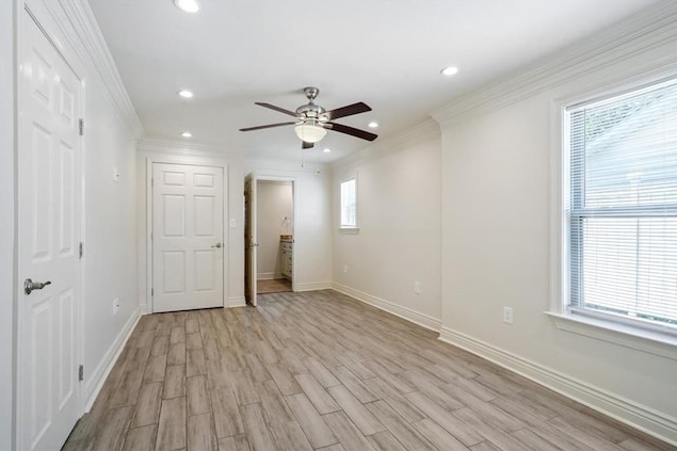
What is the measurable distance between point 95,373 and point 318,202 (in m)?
4.31

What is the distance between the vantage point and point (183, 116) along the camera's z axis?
3.61 meters

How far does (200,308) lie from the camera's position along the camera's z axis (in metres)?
4.76

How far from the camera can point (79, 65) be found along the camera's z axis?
6.51 feet

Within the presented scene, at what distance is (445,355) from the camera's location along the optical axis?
2.99m

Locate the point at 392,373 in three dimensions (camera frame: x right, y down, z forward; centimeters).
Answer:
(45, 123, 263)

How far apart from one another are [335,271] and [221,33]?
15.2ft

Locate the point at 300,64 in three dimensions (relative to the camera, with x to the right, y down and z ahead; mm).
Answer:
(-297, -1246, 2454)

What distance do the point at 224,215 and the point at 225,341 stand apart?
2126 millimetres

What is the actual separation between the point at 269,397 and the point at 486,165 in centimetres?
267

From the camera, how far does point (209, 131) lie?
417 centimetres

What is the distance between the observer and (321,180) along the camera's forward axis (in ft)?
20.1

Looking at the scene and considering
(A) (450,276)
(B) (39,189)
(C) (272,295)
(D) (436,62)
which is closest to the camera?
(B) (39,189)

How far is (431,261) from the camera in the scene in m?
3.82

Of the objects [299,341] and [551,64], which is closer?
[551,64]

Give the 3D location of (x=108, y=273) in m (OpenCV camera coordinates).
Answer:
(-1.99, 0.41, 2.74)

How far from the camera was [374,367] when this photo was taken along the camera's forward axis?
9.04ft

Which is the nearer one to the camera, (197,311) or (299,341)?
(299,341)

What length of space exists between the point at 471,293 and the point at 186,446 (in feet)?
8.51

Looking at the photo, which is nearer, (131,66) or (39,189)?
(39,189)

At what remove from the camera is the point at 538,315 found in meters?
2.50

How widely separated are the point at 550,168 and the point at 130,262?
14.6ft

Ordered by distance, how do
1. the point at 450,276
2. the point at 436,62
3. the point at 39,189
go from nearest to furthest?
1. the point at 39,189
2. the point at 436,62
3. the point at 450,276
